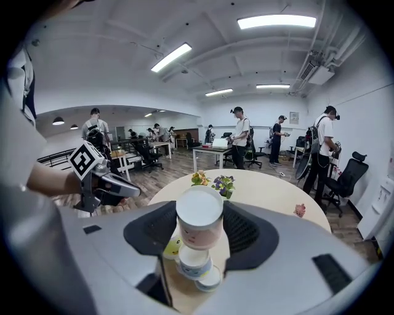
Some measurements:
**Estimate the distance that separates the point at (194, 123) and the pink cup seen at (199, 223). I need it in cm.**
I get 611 cm.

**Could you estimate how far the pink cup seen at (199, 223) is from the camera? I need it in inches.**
Close to 3 in.

